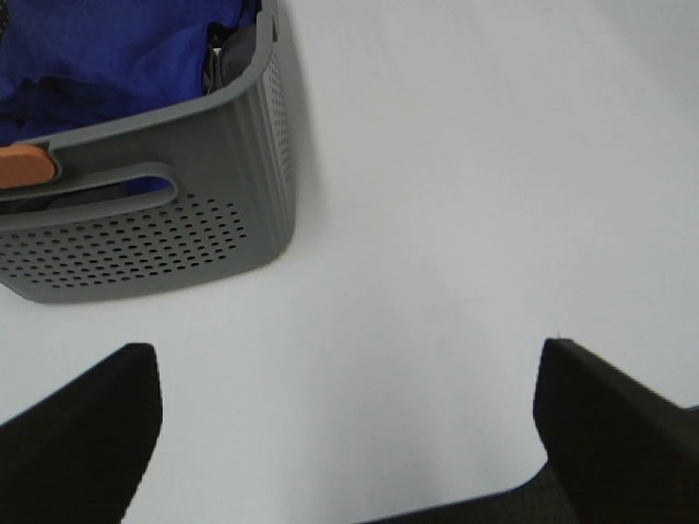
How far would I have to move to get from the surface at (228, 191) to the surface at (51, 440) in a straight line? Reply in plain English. In the real scene, the surface at (228, 191) and the surface at (51, 440) are separated by 27.5 cm, point to point.
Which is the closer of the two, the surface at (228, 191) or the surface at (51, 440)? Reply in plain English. From the camera's viewpoint, the closer of the surface at (228, 191) and the surface at (51, 440) is the surface at (51, 440).
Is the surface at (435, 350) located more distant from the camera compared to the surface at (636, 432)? Yes.
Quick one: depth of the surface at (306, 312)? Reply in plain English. From the lens, the surface at (306, 312) is about 42.2 cm away.
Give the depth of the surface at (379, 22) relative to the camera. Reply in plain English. The camera sees the surface at (379, 22) at a depth of 61.1 cm.
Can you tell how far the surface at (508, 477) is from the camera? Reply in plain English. The surface at (508, 477) sits 35.3 cm from the camera.
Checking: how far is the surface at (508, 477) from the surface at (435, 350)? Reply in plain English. The vector from the surface at (508, 477) to the surface at (435, 350) has a length of 9.5 cm.
